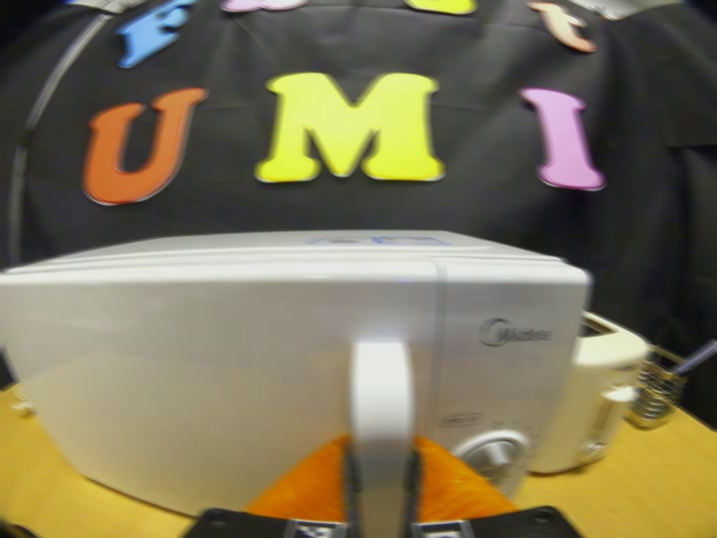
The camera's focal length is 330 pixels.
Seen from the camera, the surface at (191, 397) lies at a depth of 4.6 inches.
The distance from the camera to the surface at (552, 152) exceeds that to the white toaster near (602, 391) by 14.4 inches.
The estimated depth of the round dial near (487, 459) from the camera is 4.8 inches.
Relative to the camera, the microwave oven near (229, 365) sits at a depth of 4.5 inches.
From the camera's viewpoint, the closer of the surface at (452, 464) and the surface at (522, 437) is the surface at (452, 464).
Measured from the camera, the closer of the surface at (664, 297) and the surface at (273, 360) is the surface at (273, 360).
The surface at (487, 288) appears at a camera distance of 4.3 inches.
